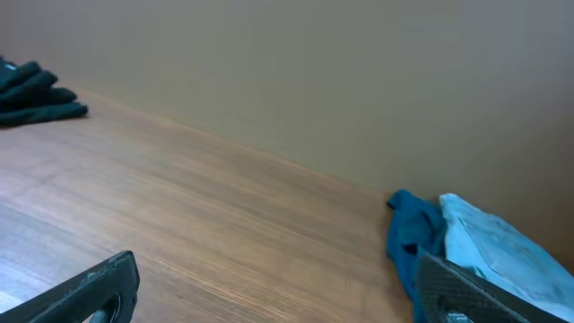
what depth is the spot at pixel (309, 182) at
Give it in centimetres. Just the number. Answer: 57.2
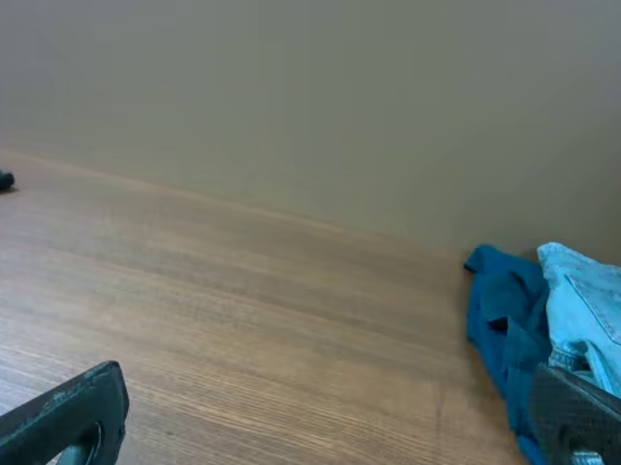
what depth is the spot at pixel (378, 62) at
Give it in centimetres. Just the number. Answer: 53.1
